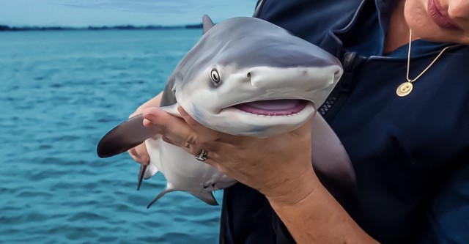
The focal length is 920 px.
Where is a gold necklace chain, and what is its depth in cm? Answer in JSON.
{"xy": [408, 83], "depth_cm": 100.3}
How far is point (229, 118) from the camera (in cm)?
80.7
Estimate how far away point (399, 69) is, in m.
1.013
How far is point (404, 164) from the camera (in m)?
1.006
